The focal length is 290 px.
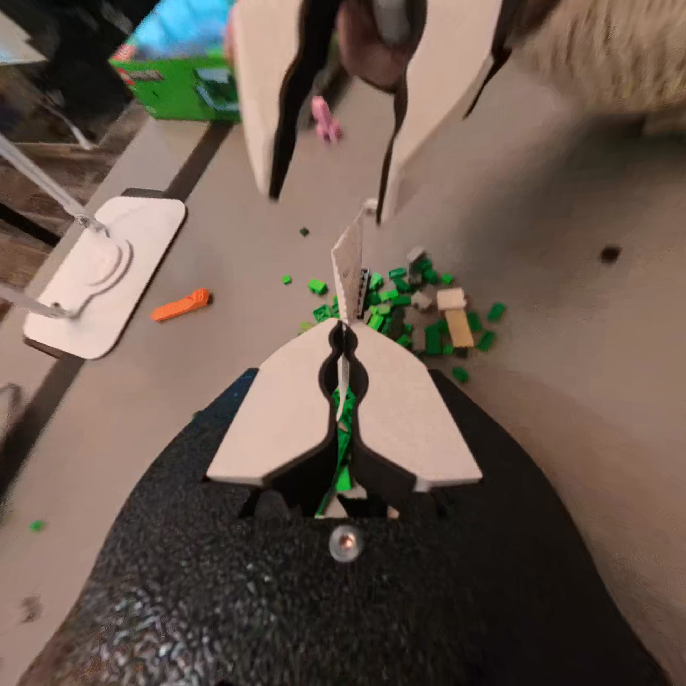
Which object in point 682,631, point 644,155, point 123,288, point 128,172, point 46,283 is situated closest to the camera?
point 682,631

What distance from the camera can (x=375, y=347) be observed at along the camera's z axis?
107 mm

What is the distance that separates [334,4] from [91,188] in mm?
2581

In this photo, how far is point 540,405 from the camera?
0.202 m

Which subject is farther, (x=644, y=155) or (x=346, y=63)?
(x=644, y=155)

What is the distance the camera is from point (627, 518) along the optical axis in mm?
171

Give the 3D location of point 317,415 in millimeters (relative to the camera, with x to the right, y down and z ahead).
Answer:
(-7, 20, 79)

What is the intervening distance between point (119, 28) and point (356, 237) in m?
3.846

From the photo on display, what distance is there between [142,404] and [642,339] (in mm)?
424

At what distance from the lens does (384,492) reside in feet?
0.236

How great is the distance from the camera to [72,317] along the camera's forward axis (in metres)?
0.354

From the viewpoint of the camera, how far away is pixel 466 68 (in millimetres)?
87

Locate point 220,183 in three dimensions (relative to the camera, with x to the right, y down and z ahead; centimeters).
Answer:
(-16.2, -21.2, 38.1)

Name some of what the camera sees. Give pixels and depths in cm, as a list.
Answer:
- flat paper bag (349, 274): 13.7 cm

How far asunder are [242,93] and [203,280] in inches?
10.14

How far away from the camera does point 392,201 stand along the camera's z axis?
10.2 centimetres

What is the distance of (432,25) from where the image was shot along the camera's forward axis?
8.5 cm
